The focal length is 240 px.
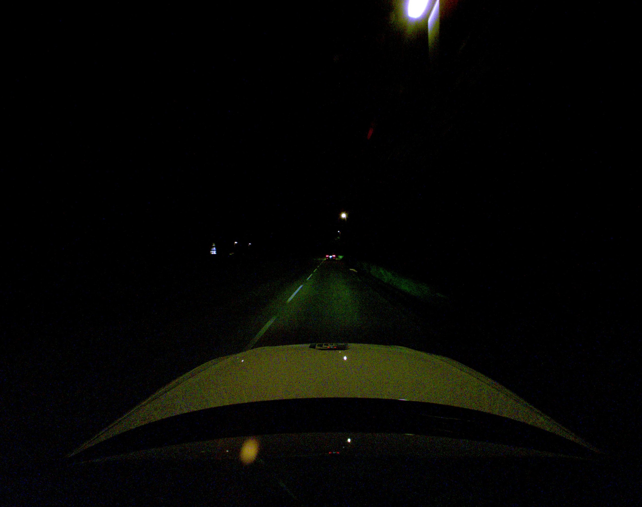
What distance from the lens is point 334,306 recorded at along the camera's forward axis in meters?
6.97

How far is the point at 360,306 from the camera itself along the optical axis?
6.80m

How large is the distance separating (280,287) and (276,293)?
74.2 inches

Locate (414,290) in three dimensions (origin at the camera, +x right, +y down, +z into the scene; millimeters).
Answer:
(2648, 1134, 7134)

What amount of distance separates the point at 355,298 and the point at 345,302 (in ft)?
2.40

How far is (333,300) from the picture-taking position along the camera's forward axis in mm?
7762

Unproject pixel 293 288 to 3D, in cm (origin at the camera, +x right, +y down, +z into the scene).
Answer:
(-144, 161, 1087)

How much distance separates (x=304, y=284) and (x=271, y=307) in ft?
17.5

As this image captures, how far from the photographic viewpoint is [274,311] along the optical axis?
658 centimetres

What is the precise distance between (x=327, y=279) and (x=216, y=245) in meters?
6.78

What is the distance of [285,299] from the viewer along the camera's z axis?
8140mm

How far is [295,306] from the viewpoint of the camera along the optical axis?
700 cm

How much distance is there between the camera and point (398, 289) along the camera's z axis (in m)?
8.65

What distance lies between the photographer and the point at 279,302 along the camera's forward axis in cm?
779

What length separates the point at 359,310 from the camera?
21.0 feet

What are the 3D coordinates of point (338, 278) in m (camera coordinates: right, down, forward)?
(0.82, 1.58, 14.73)
